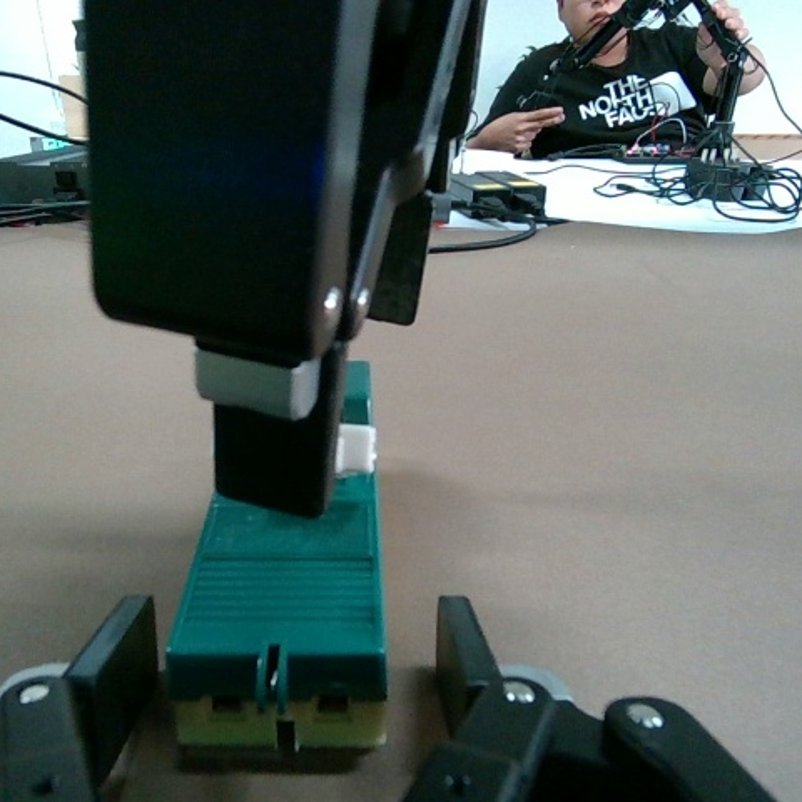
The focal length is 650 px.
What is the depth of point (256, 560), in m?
0.148
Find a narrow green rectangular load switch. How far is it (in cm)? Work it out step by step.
Position in the image: (278, 647)
Opposite edges: (177, 616), (382, 608)
Size in the image = √((382 − 177)² + (616 − 608)²) = 205 px
Real size ≈ 4.3 cm
Depth = focal length × real size / size in the image = 650 × 4.3 / 205 = 13.6 cm
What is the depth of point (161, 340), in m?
0.360
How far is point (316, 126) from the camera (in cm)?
7.7
